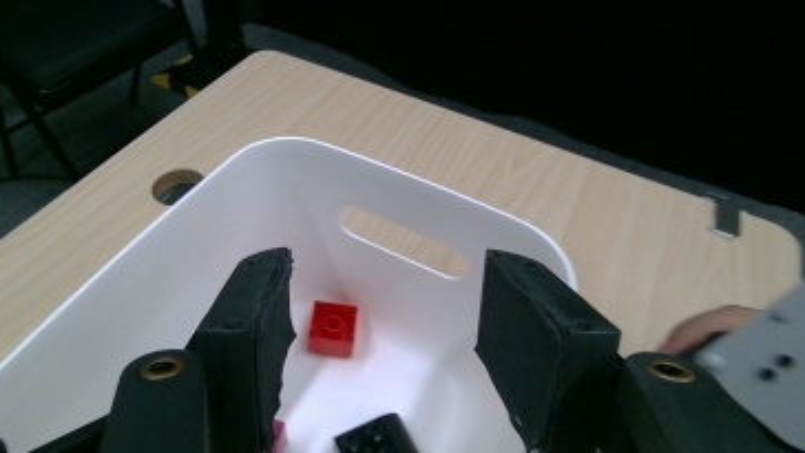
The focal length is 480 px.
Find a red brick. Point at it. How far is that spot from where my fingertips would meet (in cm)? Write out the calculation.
Where the fingertips would meet: pixel (387, 297), depth ≈ 11.4 cm
Red brick: pixel (332, 328), depth ≈ 33.4 cm
Forward = object depth - fingertip depth = 33.4 - 11.4 = 22.0 cm
Right of the fingertips ≈ -1.9 cm
Down from the fingertips ≈ 3.6 cm
Distance = sqrt(forward^2 + right^2 + down^2) = sqrt(22.0^2 + (-1.9)^2 + 3.6^2) = 22.4 cm
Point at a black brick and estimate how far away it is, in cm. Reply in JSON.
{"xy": [377, 451], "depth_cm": 28.3}
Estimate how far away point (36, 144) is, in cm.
142.8
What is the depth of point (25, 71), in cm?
92.4
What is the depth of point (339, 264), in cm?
32.5
